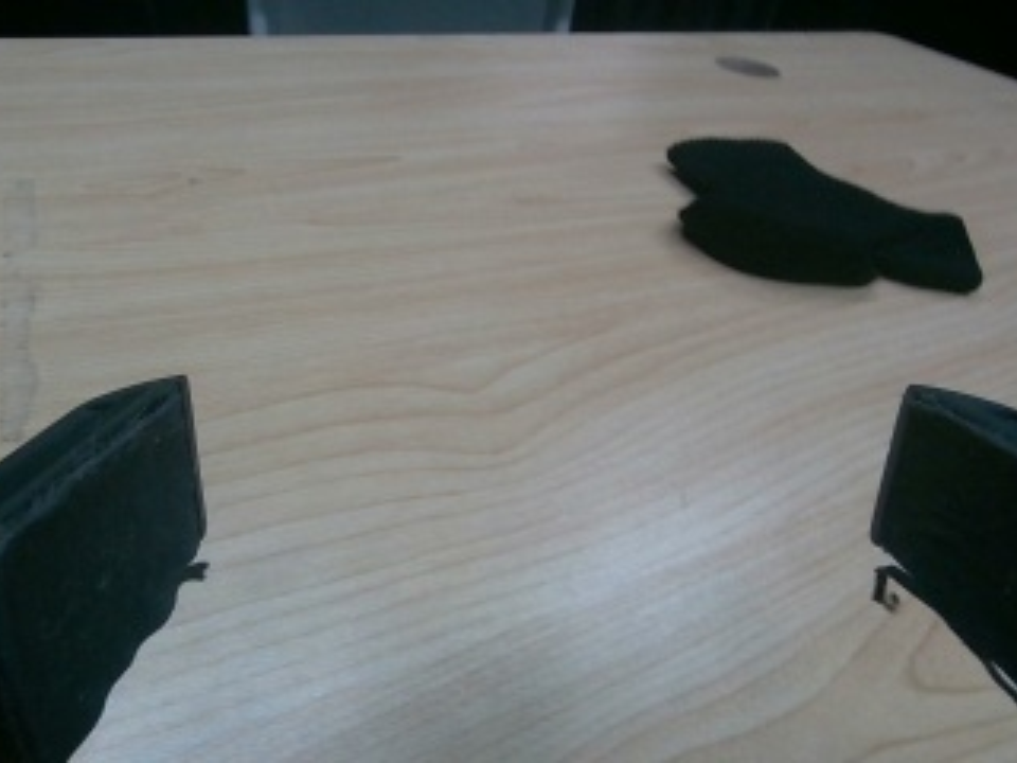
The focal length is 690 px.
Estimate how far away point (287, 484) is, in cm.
17.3
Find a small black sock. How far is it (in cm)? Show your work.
Position in the image: (789, 224)
Endpoints: (690, 204), (962, 224)
Span in pixels = √((962 − 690)² + (224 − 204)²) = 273 px
Physical span ≈ 11.6 cm
Distance from the camera = focal length × physical span ÷ span in pixels = 690 × 11.6 ÷ 273 = 29.3 cm
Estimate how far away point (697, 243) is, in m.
0.288
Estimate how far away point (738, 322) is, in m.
0.250
